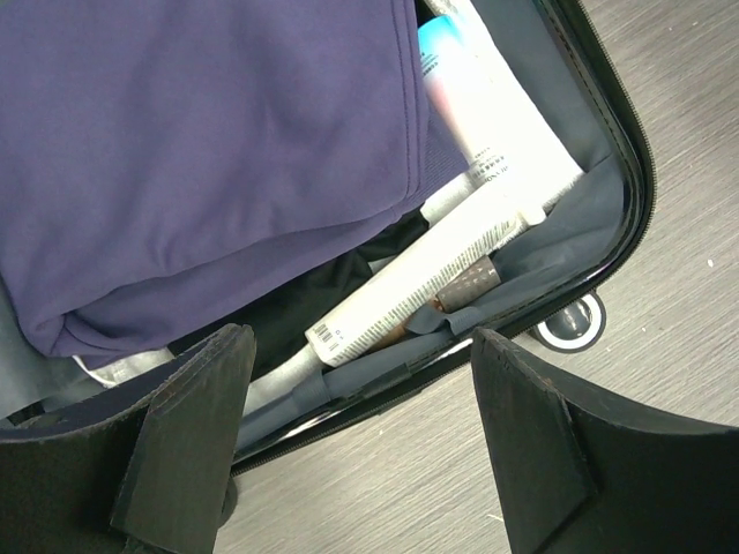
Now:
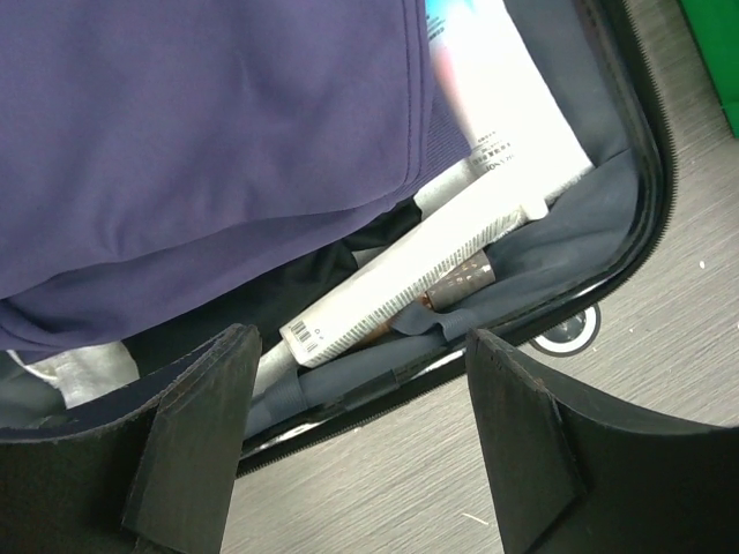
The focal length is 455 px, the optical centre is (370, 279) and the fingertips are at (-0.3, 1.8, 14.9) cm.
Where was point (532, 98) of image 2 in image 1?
[522, 117]
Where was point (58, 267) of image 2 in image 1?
[116, 282]
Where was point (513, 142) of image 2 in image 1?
[506, 155]
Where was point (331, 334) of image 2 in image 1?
[350, 334]
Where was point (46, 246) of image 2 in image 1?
[107, 265]
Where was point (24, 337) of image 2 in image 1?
[90, 343]
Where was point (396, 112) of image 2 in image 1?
[396, 135]
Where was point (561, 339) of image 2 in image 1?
[570, 337]
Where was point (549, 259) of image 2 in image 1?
[548, 258]
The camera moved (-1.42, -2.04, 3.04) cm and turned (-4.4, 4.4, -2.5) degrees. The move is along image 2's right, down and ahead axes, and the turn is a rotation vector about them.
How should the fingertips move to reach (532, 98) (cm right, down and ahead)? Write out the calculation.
Same point in image 1: (522, 117)
Lens distortion: small
With the camera's turn undone = (522, 117) rotated by (4.4, -4.4, 2.5) degrees = (496, 87)
Parallax in x = 496 - 532 = -36 px
Pixels from centre = 496 - 370 = 126 px
Depth = (focal length * move right - pixels from centre * move ahead) / parallax = (455 * (-1.42) - 126 * 3.04) / (-36) = (-646.1 - 383.04) / (-36) = -1029.14 / (-36) = 28.6 cm
Right of the camera ~ 10.3 cm
Down from the camera ~ -11.5 cm
Offset = (right, down, depth) - fingertips = (10.3, -11.5, 28.6) - (-0.3, 1.8, 14.9) = (10.6, -13.3, 13.7) cm
Is that point where the fingertips would close? no
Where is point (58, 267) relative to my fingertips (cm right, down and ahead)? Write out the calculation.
Same point in image 1: (116, 282)
Lens distortion: small
With the camera's turn undone = (116, 282) rotated by (4.4, -4.4, 2.5) degrees = (68, 234)
Parallax in y = 234 - 267 = -33 px
Pixels from centre = 234 - 279 = -45 px
Depth = (focal length * move down - pixels from centre * move ahead) / parallax = (455 * (-2.04) - (-45) * 3.04) / (-33) = (-928.2 - (-136.8)) / (-33) = -791.4 / (-33) = 24.0 cm
Right of the camera ~ -16.7 cm
Down from the camera ~ -0.7 cm
Offset = (right, down, depth) - fingertips = (-16.7, -0.7, 24.0) - (-0.3, 1.8, 14.9) = (-16.4, -2.5, 9.1) cm
Is that point where the fingertips would close? no
